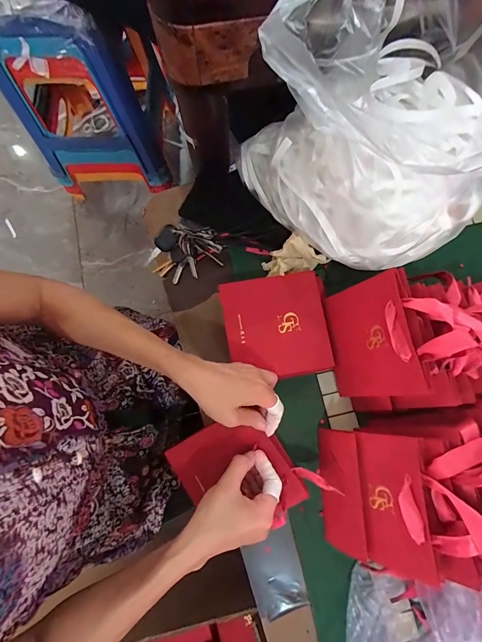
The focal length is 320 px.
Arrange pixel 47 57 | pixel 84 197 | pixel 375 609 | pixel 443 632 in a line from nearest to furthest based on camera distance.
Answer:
pixel 443 632
pixel 375 609
pixel 47 57
pixel 84 197

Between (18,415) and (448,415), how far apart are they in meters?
0.438

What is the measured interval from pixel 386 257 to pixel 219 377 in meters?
0.233

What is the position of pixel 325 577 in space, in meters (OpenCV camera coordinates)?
(0.108, 0.329, 0.406)

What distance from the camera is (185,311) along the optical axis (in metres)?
0.487

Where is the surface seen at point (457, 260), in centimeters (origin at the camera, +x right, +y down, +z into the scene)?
(33.6, -9.4, 49.1)

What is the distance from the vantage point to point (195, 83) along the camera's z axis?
373 mm

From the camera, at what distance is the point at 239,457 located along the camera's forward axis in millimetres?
376

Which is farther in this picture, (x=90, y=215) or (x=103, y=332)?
(x=90, y=215)

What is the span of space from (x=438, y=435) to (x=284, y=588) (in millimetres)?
276

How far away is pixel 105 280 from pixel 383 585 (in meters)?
0.997

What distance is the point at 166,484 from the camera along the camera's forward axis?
51.1 centimetres

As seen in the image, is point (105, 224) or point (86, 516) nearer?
point (86, 516)

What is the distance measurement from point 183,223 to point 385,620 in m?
0.604

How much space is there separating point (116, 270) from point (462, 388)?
3.154 feet

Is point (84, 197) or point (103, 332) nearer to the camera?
point (103, 332)

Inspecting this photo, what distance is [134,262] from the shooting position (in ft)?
3.322

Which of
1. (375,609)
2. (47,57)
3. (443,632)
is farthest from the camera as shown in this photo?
(47,57)

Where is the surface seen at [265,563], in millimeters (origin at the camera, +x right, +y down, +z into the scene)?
(32, 318, 416)

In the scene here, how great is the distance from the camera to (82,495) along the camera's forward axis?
34.2cm

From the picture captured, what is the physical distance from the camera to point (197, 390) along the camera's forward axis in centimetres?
35.2

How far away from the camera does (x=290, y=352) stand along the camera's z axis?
0.440 meters

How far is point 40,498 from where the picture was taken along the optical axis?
0.275 metres
